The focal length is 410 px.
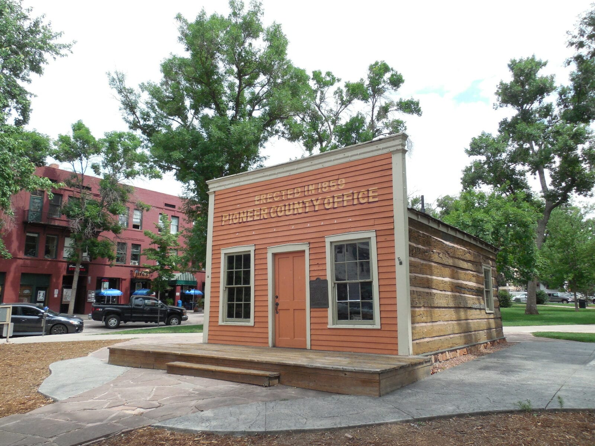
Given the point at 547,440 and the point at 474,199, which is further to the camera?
the point at 474,199

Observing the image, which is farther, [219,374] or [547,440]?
[219,374]

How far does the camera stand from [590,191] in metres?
27.4

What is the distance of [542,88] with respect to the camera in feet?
94.0

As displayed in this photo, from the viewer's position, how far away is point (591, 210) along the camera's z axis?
4556 cm

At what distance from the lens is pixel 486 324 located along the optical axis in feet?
36.4

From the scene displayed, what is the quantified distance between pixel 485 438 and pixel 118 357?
7256 millimetres

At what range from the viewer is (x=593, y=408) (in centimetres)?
468

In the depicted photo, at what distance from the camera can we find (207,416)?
4785 millimetres

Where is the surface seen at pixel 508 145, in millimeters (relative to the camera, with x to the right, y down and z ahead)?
(15012, -5499, 29156)

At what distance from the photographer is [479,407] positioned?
190 inches

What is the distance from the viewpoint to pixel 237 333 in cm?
934

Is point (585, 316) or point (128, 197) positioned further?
point (128, 197)

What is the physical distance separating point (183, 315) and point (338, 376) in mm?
19715

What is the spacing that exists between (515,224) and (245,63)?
17.2 metres

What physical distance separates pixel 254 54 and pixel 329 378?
21762 millimetres

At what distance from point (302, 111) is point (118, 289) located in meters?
20.9

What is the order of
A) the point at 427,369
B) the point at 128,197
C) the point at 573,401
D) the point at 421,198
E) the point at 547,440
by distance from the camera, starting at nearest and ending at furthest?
1. the point at 547,440
2. the point at 573,401
3. the point at 427,369
4. the point at 421,198
5. the point at 128,197

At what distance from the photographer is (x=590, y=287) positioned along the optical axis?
153 ft

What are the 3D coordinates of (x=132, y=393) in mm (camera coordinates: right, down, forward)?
(-2430, 2512, 6027)

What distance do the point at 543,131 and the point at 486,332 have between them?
22.1 meters

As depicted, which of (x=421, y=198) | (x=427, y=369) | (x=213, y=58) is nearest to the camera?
(x=427, y=369)

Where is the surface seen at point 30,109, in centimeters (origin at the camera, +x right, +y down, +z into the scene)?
(-1627, -692, 2492)
